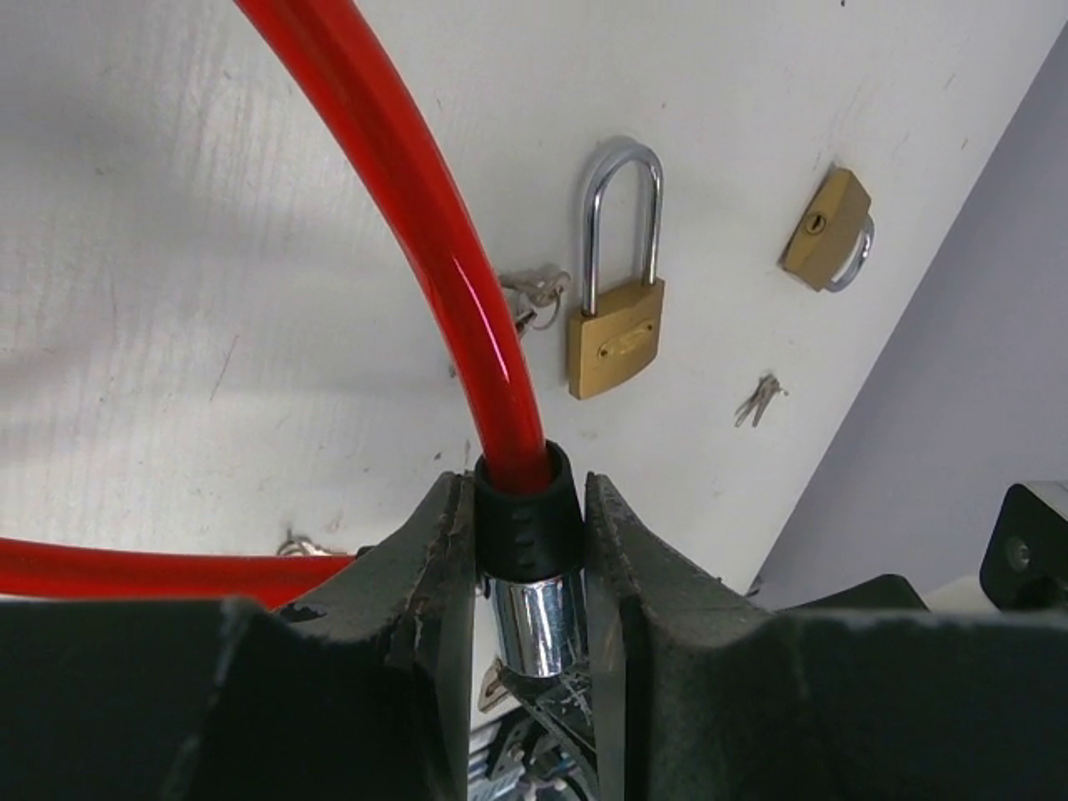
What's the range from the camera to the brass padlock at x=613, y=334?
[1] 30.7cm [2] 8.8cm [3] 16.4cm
[1] 30.7cm
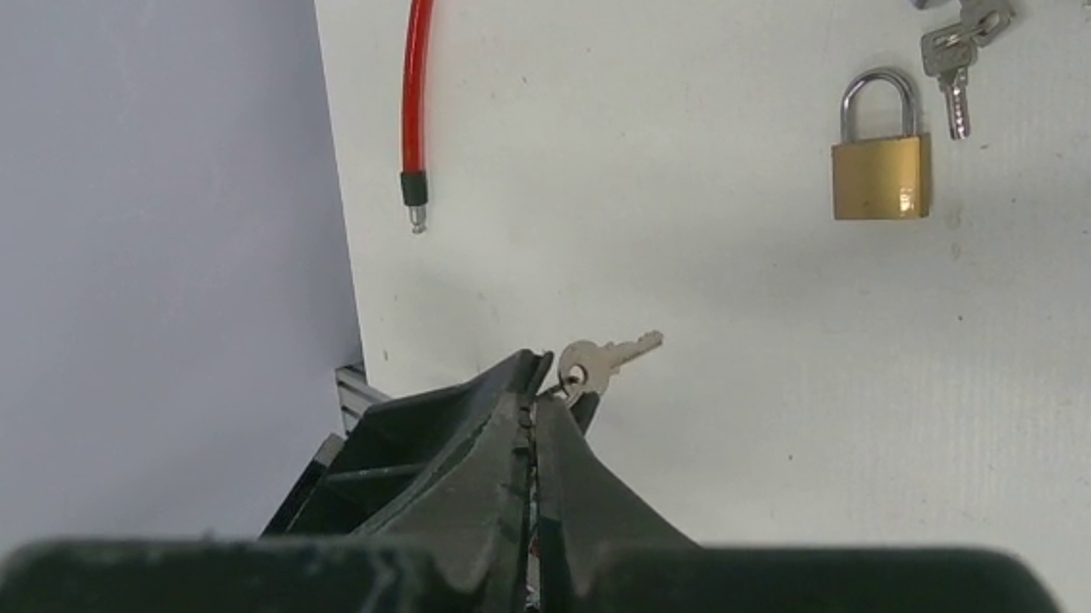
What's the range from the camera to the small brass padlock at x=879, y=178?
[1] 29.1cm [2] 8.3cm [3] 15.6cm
[1] 29.1cm
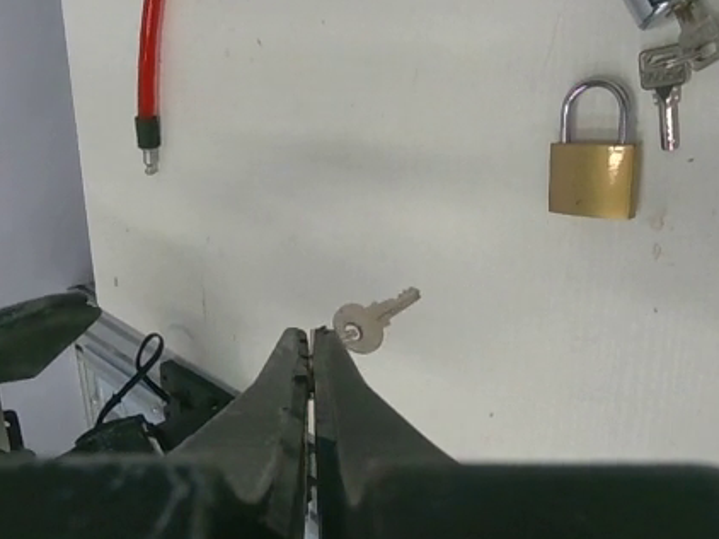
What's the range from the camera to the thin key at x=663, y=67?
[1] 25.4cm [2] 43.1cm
[1] 25.4cm
